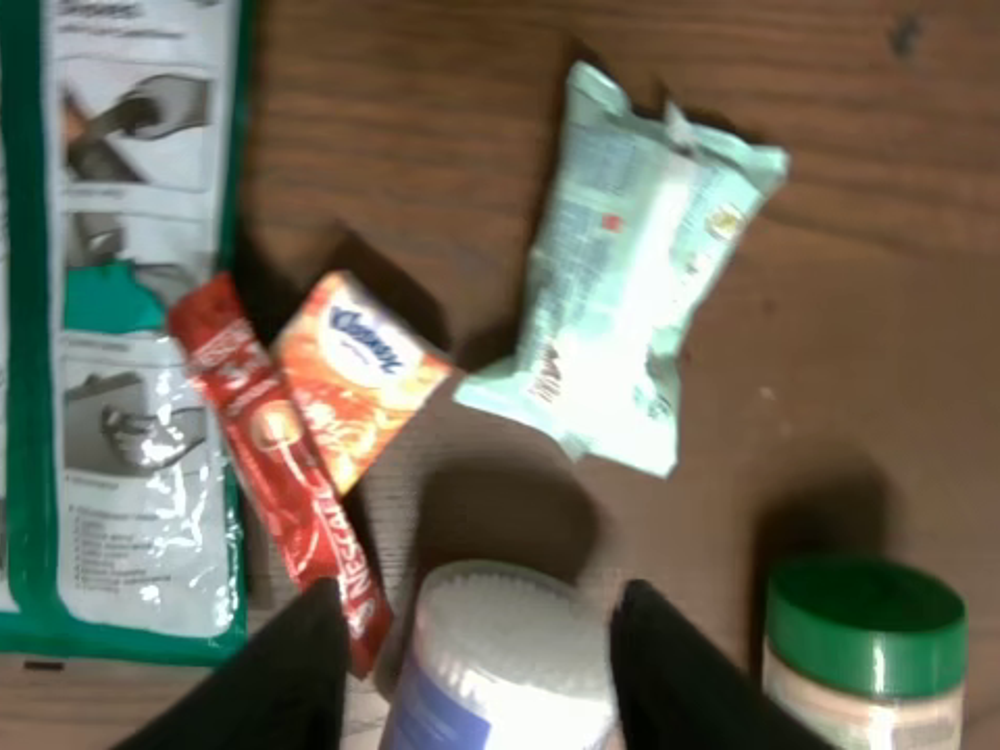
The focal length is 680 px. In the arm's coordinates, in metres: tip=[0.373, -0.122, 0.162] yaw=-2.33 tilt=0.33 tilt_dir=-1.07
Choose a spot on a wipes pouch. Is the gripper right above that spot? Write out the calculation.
Wipes pouch: pixel (665, 184)
Going straight down, the gripper lands at: (426, 400)
Error right in the picture ≈ 0.078 m
Error up in the picture ≈ 0.079 m
Picture right, in the arm's axes = (cos(yaw), sin(yaw)) = (cos(-2.33), sin(-2.33)) = (-0.688, -0.725)
Picture up, in the arm's axes = (-sin(yaw), cos(yaw)) = (0.725, -0.688)
Move = error right × picture right + error up × picture up = 0.078 × (-0.688, -0.725) + 0.079 × (0.725, -0.688) = (0.004, -0.111) m
Target = tip + move = (0.373, -0.122) + (0.004, -0.111) = (0.377, -0.233) m
Length of the move = √(0.004² + (-0.111)²) = 0.111 m
Lined up (within 0.02 m)? 0.111 ≥ 0.02, so no
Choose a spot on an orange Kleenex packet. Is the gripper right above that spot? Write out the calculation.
Orange Kleenex packet: pixel (365, 371)
Going straight down, the gripper lands at: (426, 400)
Error right in the picture ≈ -0.022 m
Error up in the picture ≈ 0.015 m
Picture right, in the arm's axes = (cos(yaw), sin(yaw)) = (cos(-2.33), sin(-2.33)) = (-0.688, -0.725)
Picture up, in the arm's axes = (-sin(yaw), cos(yaw)) = (0.725, -0.688)
Move = error right × picture right + error up × picture up = -0.022 × (-0.688, -0.725) + 0.015 × (0.725, -0.688) = (0.026, 0.006) m
Target = tip + move = (0.373, -0.122) + (0.026, 0.006) = (0.399, -0.116) m
Length of the move = √(0.026² + 0.006²) = 0.027 m
Lined up (within 0.02 m)? 0.027 ≥ 0.02, so no
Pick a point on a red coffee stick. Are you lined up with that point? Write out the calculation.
Red coffee stick: pixel (234, 376)
Going straight down, the gripper lands at: (426, 400)
Error right in the picture ≈ -0.061 m
Error up in the picture ≈ 0.016 m
Picture right, in the arm's axes = (cos(yaw), sin(yaw)) = (cos(-2.33), sin(-2.33)) = (-0.688, -0.725)
Picture up, in the arm's axes = (-sin(yaw), cos(yaw)) = (0.725, -0.688)
Move = error right × picture right + error up × picture up = -0.061 × (-0.688, -0.725) + 0.016 × (0.725, -0.688) = (0.054, 0.033) m
Target = tip + move = (0.373, -0.122) + (0.054, 0.033) = (0.427, -0.089) m
Length of the move = √(0.054² + 0.033²) = 0.063 m
Lined up (within 0.02 m)? 0.063 ≥ 0.02, so no
